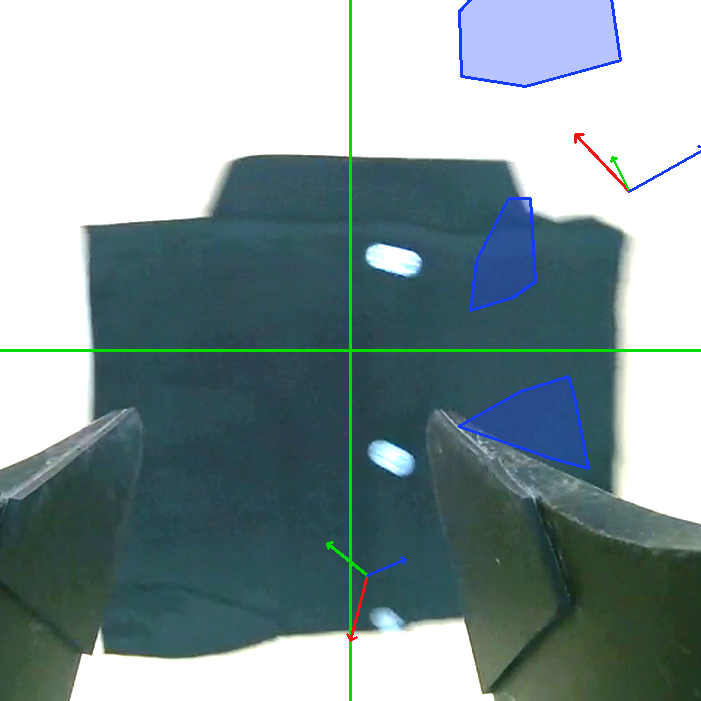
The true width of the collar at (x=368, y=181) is 0.04 m.
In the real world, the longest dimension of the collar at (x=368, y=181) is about 0.17 m.
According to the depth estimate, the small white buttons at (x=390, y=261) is 0.29 m from the camera.
